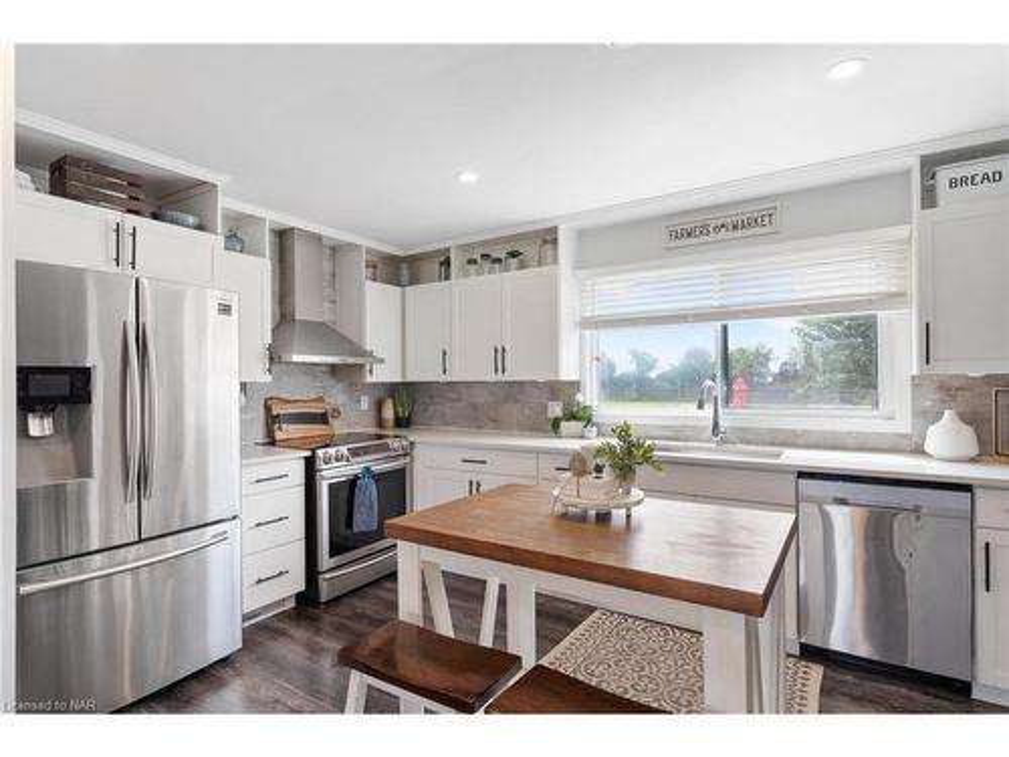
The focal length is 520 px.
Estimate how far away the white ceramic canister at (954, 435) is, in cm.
242.4
